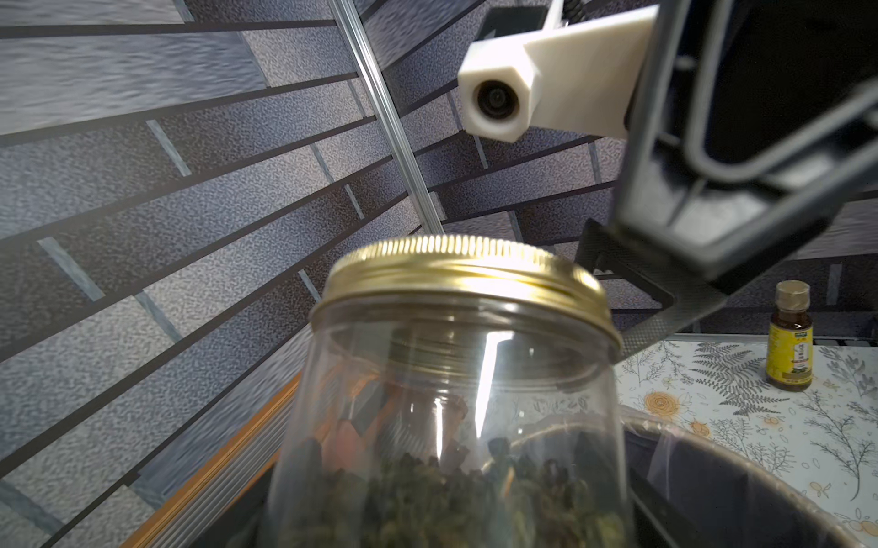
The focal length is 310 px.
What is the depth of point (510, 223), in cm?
69.3
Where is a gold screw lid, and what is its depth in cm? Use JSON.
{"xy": [449, 263], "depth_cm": 5.5}
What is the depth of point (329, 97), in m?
0.605
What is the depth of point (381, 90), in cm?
67.1
